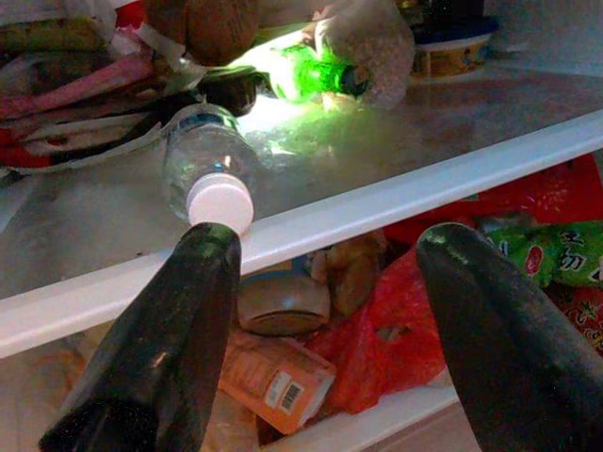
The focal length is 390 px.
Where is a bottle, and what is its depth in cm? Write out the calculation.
Position in the image: (210, 165)
Opposite edges: (164, 162), (254, 172)
Apparent span = √((254 - 164)² + (172 - 162)²) = 91 px
Physical span ≈ 4.9 cm
Depth = focal length · physical span / apparent span = 390 · 4.9 / 91 = 21.0 cm
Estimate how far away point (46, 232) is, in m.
0.26
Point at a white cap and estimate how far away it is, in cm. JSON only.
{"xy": [219, 198], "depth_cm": 17.1}
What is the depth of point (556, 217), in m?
0.30
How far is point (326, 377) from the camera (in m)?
0.32
